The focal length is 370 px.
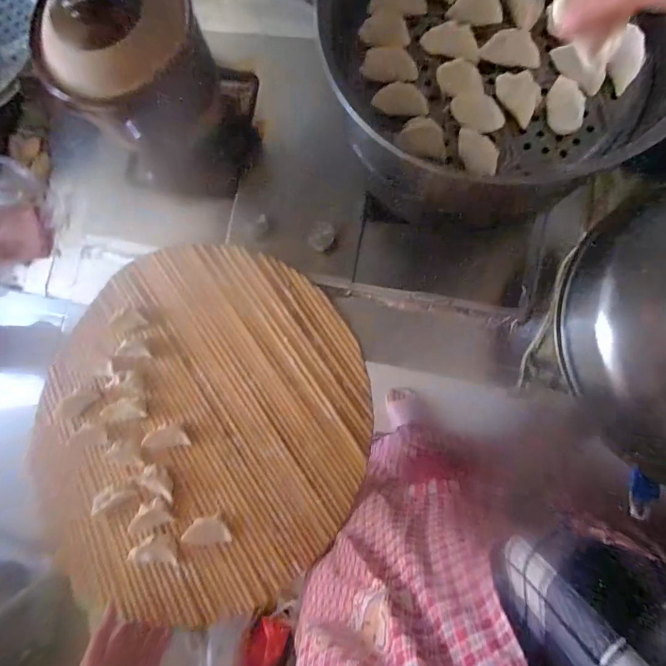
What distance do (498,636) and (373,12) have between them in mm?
560

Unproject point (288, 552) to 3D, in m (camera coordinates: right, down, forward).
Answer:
(-0.059, 0.289, 0.488)

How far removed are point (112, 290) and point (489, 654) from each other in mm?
637

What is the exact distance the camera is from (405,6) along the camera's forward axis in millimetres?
400

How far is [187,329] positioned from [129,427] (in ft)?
0.543

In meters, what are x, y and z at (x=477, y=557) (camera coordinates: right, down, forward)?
(0.111, 0.174, 0.291)

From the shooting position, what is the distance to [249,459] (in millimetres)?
528

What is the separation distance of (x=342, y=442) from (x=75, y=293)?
1.728ft

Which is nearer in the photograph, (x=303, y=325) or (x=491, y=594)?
(x=491, y=594)

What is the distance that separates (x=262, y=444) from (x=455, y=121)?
0.469m

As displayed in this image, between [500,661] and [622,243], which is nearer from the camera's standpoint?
[500,661]

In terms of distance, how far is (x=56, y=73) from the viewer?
1.320ft

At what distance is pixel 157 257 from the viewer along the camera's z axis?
0.569m

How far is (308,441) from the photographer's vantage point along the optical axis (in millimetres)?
526

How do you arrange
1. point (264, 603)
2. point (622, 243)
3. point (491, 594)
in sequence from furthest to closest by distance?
point (264, 603), point (622, 243), point (491, 594)

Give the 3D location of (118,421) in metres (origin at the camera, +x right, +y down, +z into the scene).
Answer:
(-0.319, 0.132, 0.539)

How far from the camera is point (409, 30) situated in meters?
0.398

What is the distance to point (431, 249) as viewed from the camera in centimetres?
53.6

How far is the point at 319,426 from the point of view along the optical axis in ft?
1.733

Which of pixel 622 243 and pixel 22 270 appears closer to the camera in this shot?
pixel 622 243

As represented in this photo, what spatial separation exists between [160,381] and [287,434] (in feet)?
0.692

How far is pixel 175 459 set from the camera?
525 mm

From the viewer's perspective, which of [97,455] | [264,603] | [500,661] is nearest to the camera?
[500,661]
